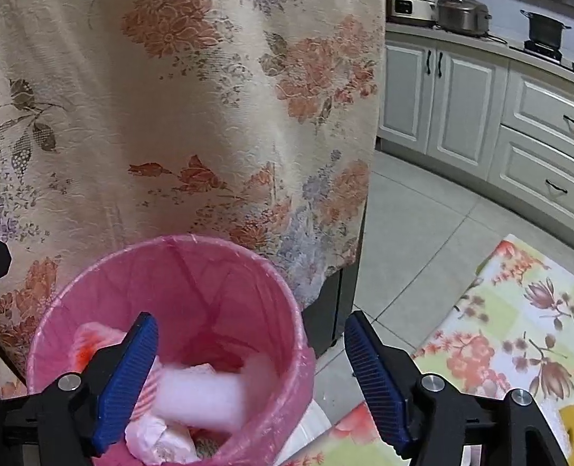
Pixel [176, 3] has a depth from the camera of 8.0 inches.
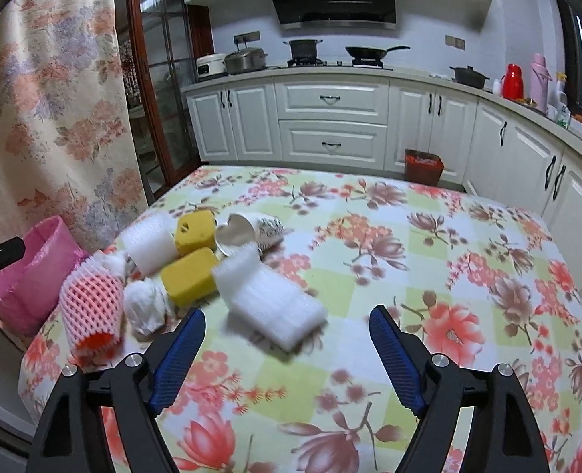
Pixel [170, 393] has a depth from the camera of 2.6 inches.
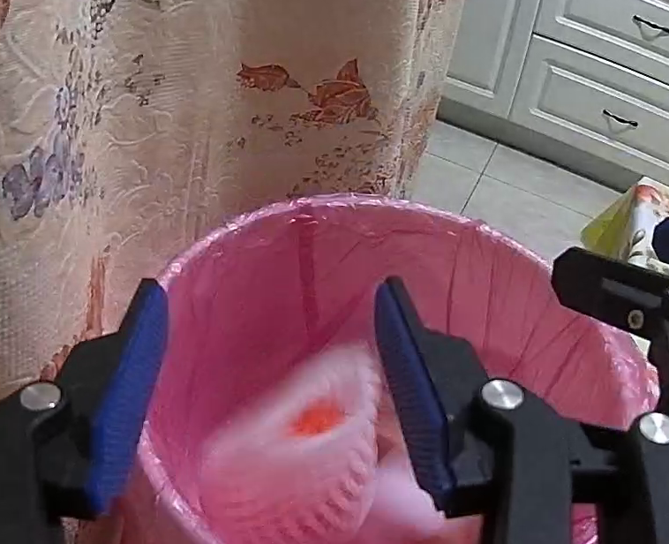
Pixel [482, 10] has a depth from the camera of 61.3 inches.
